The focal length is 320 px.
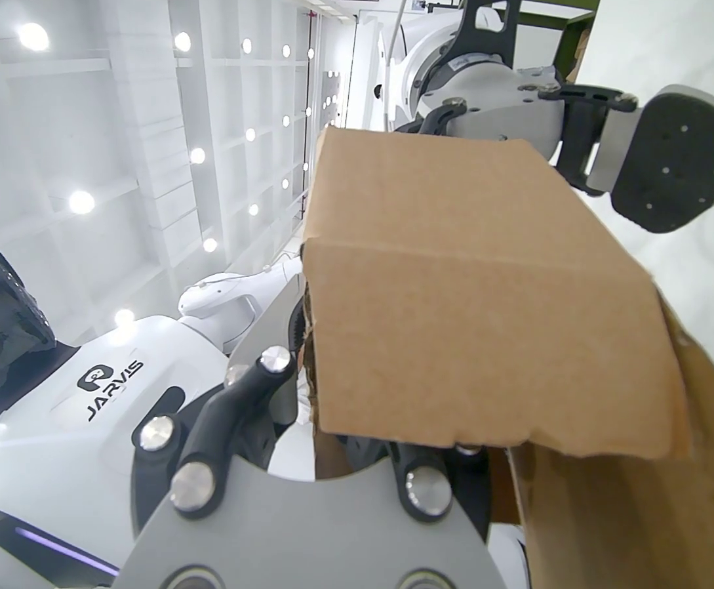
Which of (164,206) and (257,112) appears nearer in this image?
(164,206)

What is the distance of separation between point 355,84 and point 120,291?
228.58 inches

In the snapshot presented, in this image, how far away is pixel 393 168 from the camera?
0.09 m

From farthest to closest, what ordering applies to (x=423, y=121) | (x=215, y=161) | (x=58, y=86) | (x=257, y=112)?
(x=257, y=112)
(x=215, y=161)
(x=58, y=86)
(x=423, y=121)

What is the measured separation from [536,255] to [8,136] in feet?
14.39

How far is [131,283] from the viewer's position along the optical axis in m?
3.93

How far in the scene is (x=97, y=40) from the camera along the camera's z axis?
2808 mm

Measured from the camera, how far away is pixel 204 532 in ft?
0.16

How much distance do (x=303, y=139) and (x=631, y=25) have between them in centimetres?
740.3

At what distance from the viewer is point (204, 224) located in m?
4.83

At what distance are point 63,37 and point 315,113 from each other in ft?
15.75

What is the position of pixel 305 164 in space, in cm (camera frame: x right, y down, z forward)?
(-123.1, -302.1, 697.9)

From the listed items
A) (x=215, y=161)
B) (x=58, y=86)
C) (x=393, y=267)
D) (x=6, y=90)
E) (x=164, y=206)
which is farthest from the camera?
(x=215, y=161)

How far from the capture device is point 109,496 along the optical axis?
25.4 centimetres

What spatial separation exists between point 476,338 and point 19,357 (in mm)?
559

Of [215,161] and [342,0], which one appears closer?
[215,161]

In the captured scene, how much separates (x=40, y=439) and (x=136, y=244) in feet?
15.52

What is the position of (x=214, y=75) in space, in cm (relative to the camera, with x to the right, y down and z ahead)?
(-207.3, -317.3, 402.8)

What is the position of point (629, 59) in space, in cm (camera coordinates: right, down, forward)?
(30.9, -26.2, 32.5)

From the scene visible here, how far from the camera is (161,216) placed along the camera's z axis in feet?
13.16

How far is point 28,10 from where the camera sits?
2146 millimetres

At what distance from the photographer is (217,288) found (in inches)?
20.12

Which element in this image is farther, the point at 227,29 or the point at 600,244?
the point at 227,29
